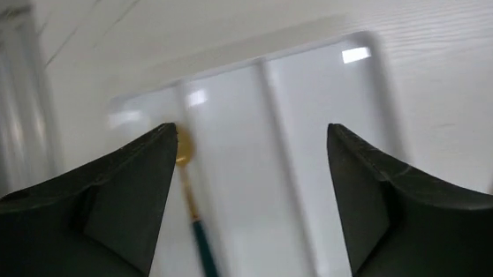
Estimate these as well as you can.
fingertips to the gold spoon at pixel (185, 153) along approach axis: 3.4 in.
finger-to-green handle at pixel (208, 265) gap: 9.8 in.
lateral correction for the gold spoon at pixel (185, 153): Left.
